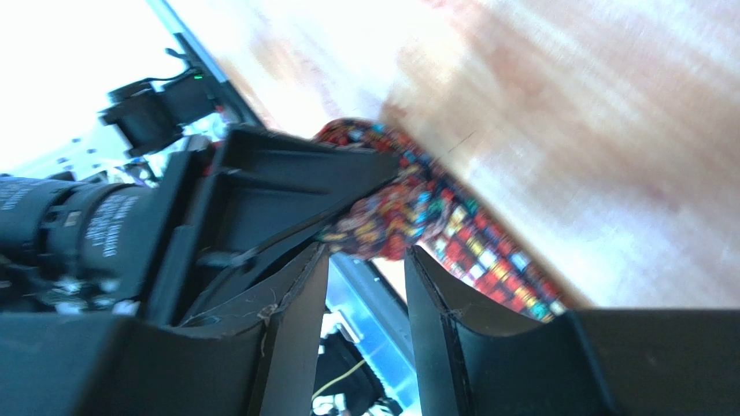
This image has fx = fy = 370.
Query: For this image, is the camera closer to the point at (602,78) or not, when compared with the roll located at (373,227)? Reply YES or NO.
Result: YES
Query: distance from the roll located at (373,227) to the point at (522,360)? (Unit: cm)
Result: approximately 12.6 cm
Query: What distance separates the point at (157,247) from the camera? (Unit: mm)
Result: approximately 151 mm
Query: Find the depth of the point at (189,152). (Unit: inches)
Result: approximately 6.6 in
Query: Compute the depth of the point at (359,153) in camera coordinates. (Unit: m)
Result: approximately 0.173 m
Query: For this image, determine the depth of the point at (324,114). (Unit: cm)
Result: approximately 25.2 cm
